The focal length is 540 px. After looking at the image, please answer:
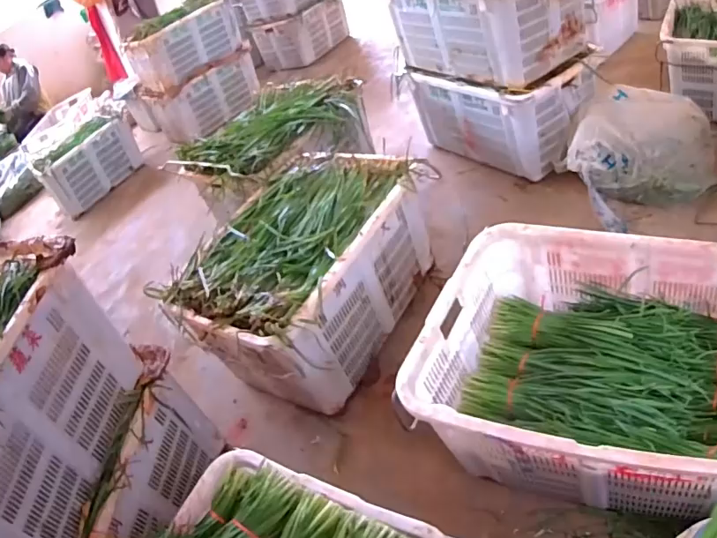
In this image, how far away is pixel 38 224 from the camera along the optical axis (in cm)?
313.8

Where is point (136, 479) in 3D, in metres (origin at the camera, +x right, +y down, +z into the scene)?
(-0.490, 0.448, 1.022)

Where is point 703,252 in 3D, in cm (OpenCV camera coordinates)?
(65.0, -1.6, 88.1)

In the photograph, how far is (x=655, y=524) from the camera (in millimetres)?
854

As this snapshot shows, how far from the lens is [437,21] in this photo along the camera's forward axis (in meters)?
1.625

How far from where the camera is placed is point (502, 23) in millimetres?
1396

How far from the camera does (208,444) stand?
1.304 metres

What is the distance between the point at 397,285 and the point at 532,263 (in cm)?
42.8

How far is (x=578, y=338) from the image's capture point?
3.376 feet

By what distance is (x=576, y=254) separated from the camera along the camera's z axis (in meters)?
1.057

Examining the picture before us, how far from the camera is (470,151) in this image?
76.11 inches

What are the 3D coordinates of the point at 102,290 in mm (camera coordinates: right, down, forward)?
(-1177, 133, 2275)

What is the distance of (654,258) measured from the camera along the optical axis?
95.0cm

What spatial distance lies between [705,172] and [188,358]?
178.5 cm
